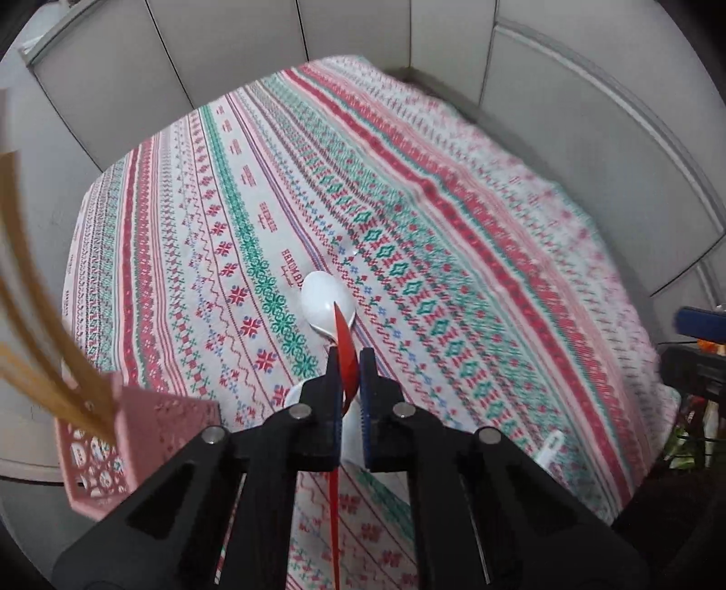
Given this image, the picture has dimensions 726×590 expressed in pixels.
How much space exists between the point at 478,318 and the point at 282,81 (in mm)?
463

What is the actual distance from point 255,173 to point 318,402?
0.876 ft

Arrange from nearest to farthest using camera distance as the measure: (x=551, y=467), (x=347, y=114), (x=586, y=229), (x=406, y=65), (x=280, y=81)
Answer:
1. (x=551, y=467)
2. (x=586, y=229)
3. (x=347, y=114)
4. (x=280, y=81)
5. (x=406, y=65)

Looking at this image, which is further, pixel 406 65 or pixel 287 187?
pixel 406 65

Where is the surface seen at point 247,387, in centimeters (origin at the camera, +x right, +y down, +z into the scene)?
(-7.1, 7.1, 17.9)

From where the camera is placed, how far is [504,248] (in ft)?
0.686

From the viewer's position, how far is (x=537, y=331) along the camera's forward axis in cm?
17.8

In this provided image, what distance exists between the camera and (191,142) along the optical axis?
1.067ft

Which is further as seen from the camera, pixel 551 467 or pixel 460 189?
pixel 460 189

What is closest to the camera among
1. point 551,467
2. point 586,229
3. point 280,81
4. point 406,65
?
point 551,467

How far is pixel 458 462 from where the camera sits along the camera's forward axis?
58mm

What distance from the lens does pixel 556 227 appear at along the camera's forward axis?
0.213m

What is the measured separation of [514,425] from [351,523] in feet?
0.418

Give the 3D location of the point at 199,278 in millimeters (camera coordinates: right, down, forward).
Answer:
(-132, -7, 224)

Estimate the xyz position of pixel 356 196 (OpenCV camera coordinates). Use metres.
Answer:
(0.006, -0.081, 0.246)

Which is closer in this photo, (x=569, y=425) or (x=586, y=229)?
(x=569, y=425)

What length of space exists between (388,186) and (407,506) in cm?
25.4

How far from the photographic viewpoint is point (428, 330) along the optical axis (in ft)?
0.611

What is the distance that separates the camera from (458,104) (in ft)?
2.505

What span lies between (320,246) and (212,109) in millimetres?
365

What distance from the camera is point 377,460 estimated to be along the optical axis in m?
0.060

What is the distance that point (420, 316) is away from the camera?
191 mm

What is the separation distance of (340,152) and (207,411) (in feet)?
0.878
